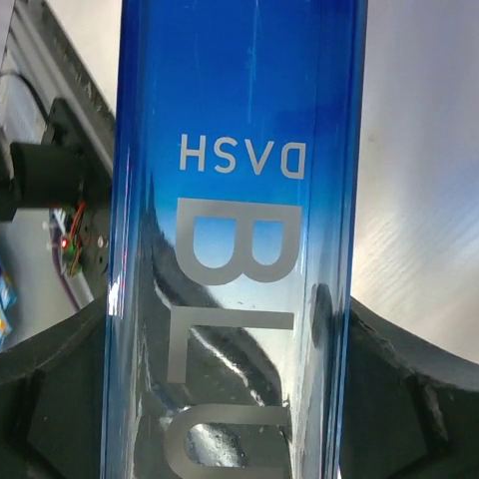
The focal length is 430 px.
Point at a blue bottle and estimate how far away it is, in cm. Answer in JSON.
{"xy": [239, 92], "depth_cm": 9.9}
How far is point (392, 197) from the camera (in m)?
0.202
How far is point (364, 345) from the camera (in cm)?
9.5
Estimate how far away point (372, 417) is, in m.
0.091
